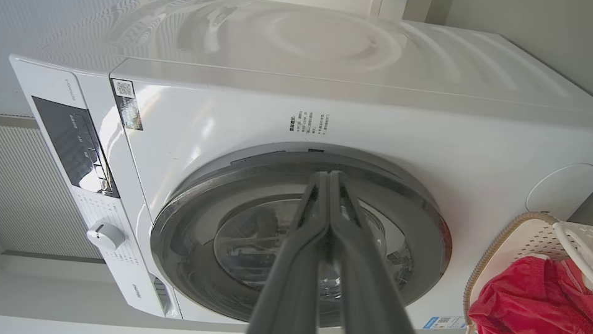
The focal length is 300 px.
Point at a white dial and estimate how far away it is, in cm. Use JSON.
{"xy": [106, 236], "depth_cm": 50.7}
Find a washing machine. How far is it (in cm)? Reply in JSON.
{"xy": [208, 95], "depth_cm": 37.3}
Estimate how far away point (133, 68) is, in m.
0.374
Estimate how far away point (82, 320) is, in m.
2.313
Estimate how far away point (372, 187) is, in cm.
40.0
